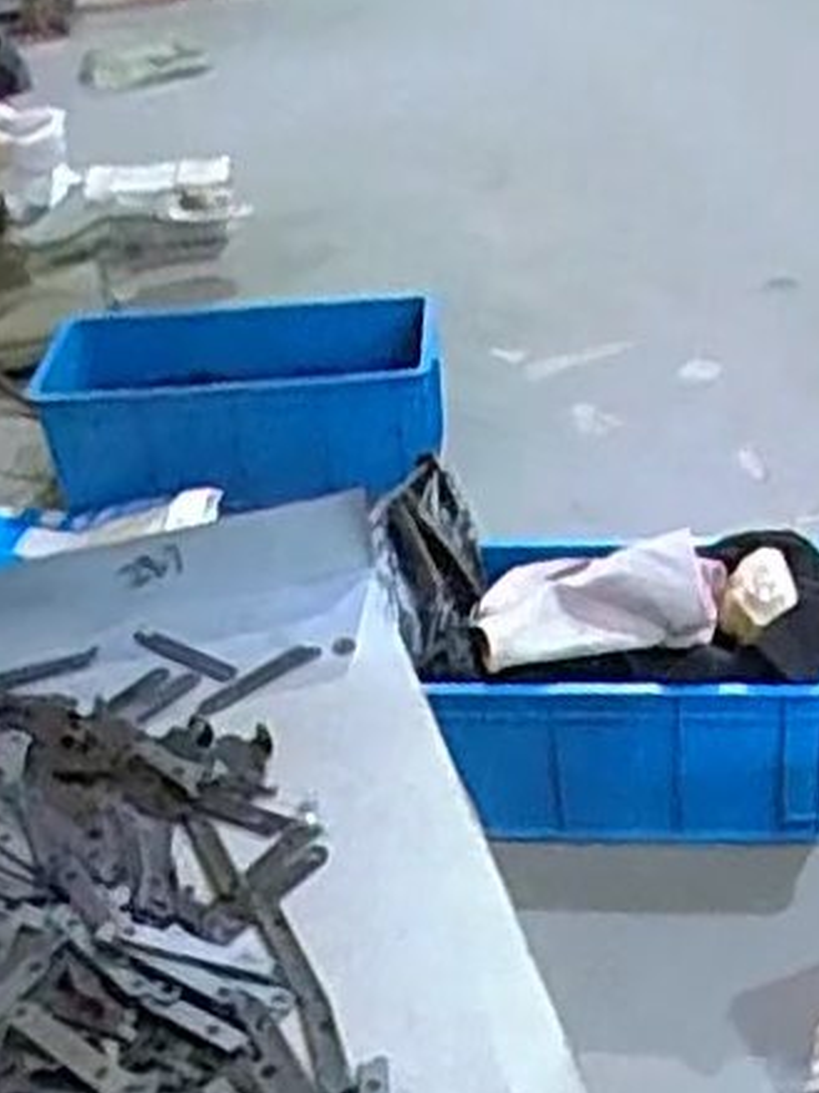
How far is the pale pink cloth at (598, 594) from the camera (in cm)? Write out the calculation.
Edges: (475, 621), (723, 572)
Actual span ≈ 27.5 cm
Span in pixels = √((723 − 475)² + (621 − 572)²) = 253 px
Focal length ≈ 1540 px
Depth = focal length × actual span / span in pixels = 1540 × 27.5 / 253 = 167.4 cm
